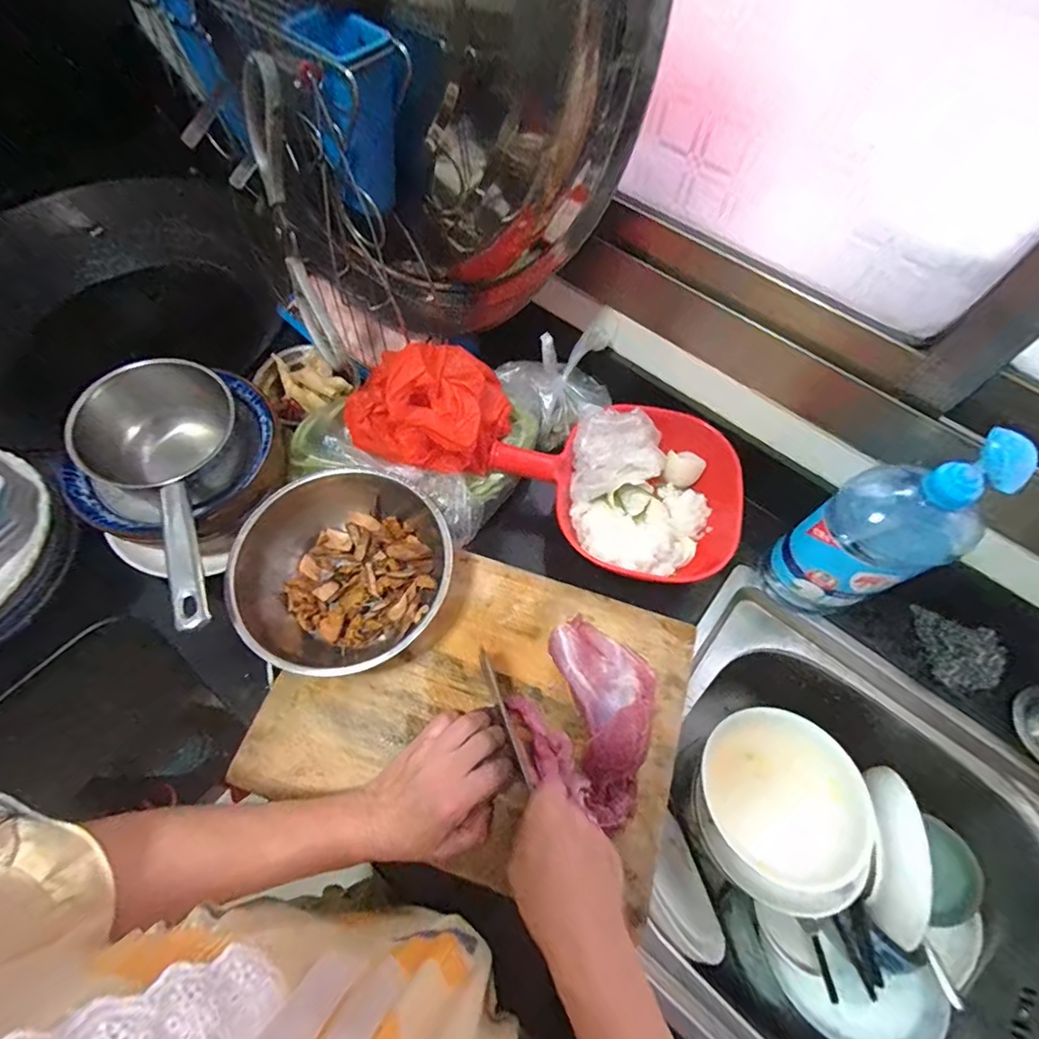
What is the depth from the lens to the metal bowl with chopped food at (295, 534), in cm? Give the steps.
Edges: (225, 573), (452, 573)
True size parallel to the image plane ≈ 23.7 cm
Size in the image = 452 − 225 = 227 px
Focal length ≈ 500 px
Distance = focal length × true size ÷ size in the image = 500 × 23.7 ÷ 227 = 52.2 cm
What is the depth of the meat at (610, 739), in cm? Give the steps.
Edges: (507, 702), (637, 788)
True size parallel to the image plane ≈ 15.4 cm
Size in the image = √((637 − 507)² + (788 − 702)²) = 156 px
Distance = focal length × true size ÷ size in the image = 500 × 15.4 ÷ 156 = 49.4 cm
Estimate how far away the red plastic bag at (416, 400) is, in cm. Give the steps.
Edges: (343, 407), (510, 407)
True size parallel to the image plane ≈ 17.8 cm
Size in the image = 510 − 343 = 167 px
Distance = focal length × true size ÷ size in the image = 500 × 17.8 ÷ 167 = 53.3 cm
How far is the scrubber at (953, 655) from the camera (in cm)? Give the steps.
Edges: (911, 626), (1008, 658)
True size parallel to the image plane ≈ 11.2 cm
Size in the image = √((1008 − 911)² + (658 − 626)²) = 102 px
Distance = focal length × true size ÷ size in the image = 500 × 11.2 ÷ 102 = 54.9 cm
